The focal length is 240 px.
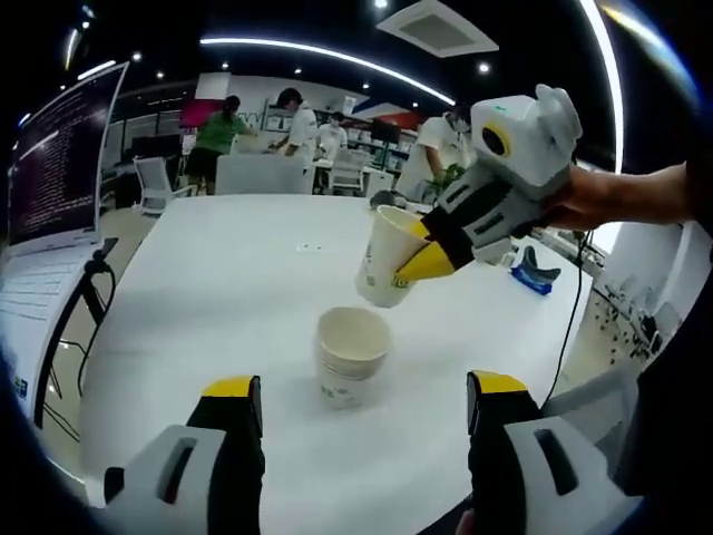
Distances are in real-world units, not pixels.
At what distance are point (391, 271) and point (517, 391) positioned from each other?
0.151 m

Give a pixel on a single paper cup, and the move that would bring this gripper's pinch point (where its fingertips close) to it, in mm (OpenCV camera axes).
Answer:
(390, 256), offset (27, -62, 83)

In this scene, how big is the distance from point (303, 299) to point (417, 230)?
0.954 ft

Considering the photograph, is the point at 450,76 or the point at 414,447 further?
the point at 450,76

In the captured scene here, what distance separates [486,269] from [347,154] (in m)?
2.786

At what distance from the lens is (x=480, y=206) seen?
18.2cm

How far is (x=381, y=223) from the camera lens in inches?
8.13

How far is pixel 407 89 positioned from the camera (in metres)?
4.338

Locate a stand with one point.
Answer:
[69,308]

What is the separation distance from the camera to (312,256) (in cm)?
58.0

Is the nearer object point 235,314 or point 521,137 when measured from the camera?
point 521,137

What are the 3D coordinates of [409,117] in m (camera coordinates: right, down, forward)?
(1.195, -3.871, 5.020)

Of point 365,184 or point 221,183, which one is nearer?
point 221,183

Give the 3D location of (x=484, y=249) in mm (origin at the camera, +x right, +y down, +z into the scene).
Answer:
(93, -16, 163)

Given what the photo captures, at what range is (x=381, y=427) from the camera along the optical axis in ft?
0.794

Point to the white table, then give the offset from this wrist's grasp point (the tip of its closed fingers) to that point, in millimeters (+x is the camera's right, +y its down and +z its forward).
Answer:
[223,279], offset (-285, -31, 303)

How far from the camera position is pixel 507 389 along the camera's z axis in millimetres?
78

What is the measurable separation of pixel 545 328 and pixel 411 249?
1.872 feet

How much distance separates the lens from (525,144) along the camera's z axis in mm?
109

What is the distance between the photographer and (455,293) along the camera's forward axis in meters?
0.559
